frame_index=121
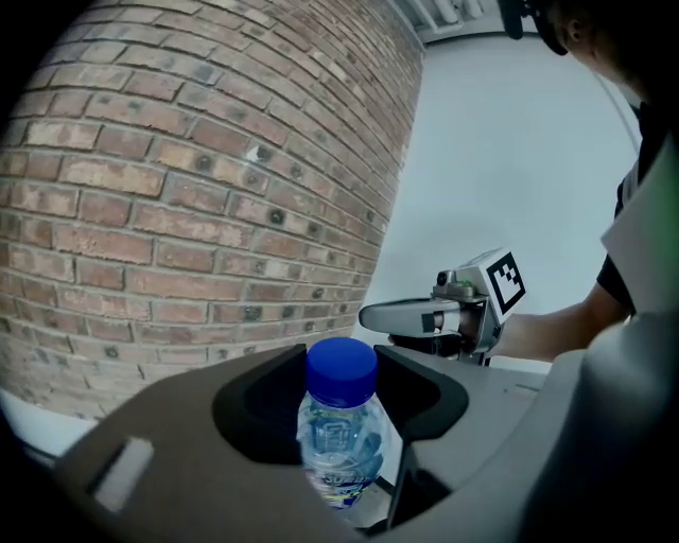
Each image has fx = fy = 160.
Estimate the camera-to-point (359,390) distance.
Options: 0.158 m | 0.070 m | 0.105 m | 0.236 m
0.070 m

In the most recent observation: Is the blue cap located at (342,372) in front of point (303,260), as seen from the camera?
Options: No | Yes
Yes

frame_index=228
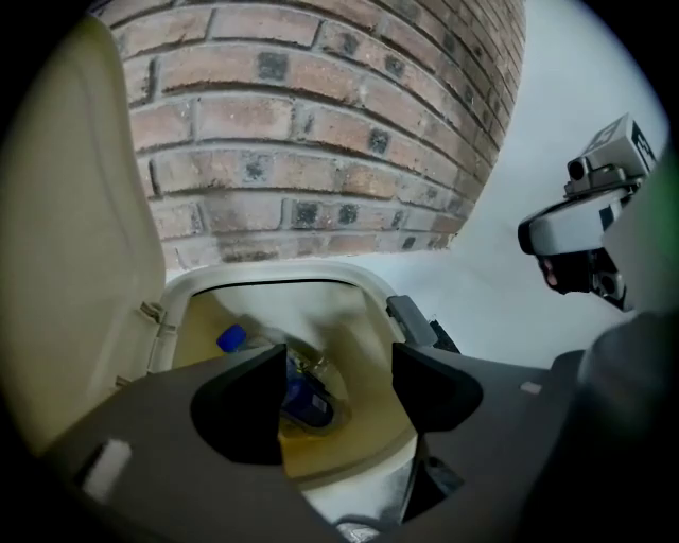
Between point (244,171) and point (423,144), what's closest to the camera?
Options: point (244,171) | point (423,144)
point (244,171)

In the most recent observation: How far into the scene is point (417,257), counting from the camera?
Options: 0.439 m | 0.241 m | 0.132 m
0.439 m

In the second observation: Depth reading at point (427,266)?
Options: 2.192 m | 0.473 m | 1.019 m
0.473 m

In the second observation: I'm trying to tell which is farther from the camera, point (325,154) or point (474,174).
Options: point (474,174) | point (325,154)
point (474,174)

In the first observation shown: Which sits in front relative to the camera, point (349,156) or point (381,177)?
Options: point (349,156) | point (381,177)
point (349,156)

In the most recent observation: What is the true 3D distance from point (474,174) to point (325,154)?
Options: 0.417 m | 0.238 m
0.417 m

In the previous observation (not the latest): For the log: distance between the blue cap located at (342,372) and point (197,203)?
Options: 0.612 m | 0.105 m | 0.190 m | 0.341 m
0.341 m

